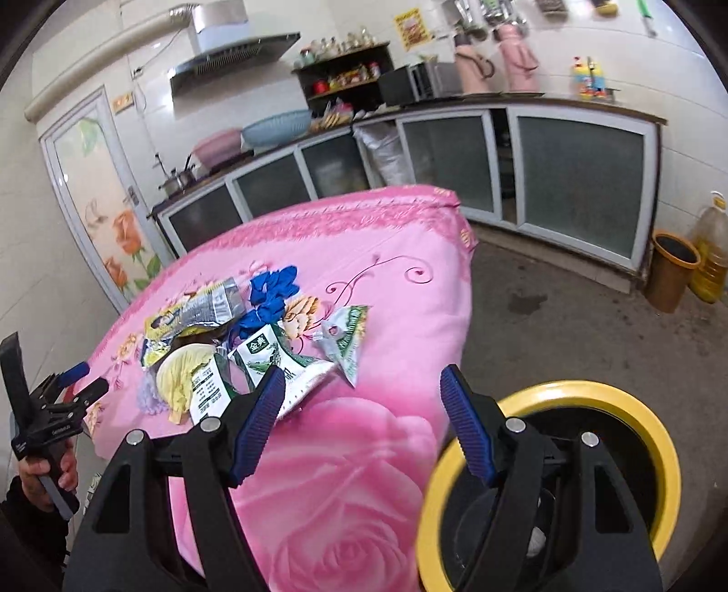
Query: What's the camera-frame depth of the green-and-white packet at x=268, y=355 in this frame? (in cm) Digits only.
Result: 29.3
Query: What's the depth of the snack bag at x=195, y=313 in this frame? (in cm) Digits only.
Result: 36.2
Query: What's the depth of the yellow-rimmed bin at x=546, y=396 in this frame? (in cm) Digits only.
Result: 23.0
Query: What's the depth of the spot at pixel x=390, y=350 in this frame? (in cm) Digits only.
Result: 28.1
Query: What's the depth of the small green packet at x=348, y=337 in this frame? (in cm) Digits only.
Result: 26.9
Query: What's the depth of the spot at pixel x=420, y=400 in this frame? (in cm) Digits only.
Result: 23.0
